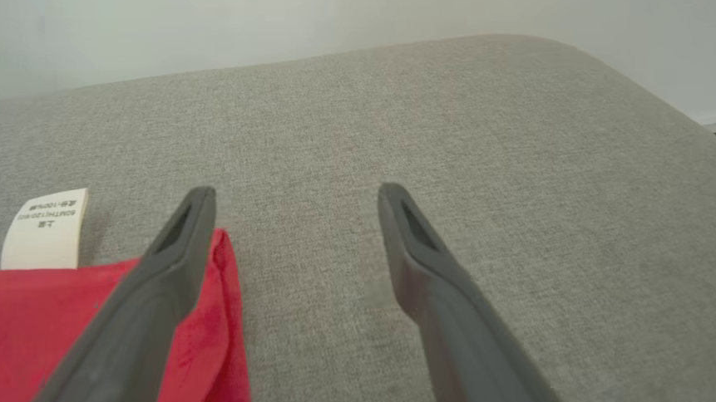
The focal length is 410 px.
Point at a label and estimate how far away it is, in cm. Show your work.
Position in the image: (46, 224)
Endpoints: (9, 229), (80, 228)
Size in pixels = sqrt((80 - 9)^2 + (229 - 228)^2) = 71 px
Actual size ≈ 2.8 cm
Depth = focal length * actual size / size in pixels = 410 * 2.8 / 71 = 16.2 cm
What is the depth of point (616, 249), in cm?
16.3
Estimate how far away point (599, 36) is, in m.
0.53
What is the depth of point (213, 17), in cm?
43.1
